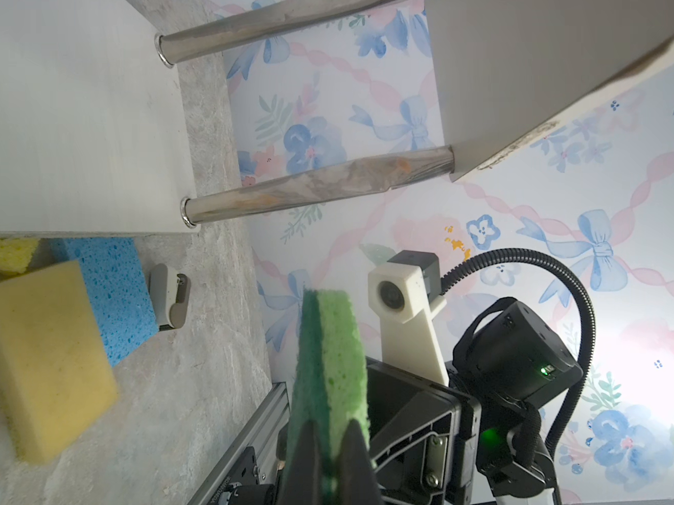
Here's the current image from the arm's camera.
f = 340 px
**At what distance from the camera does the small grey clip at (169, 297) appear?**
0.368 m.

**At what distance from the camera does the spot at (89, 56) appear?**
0.246 m.

**At what distance from the camera does the spot at (661, 418) appear?**
0.644 m.

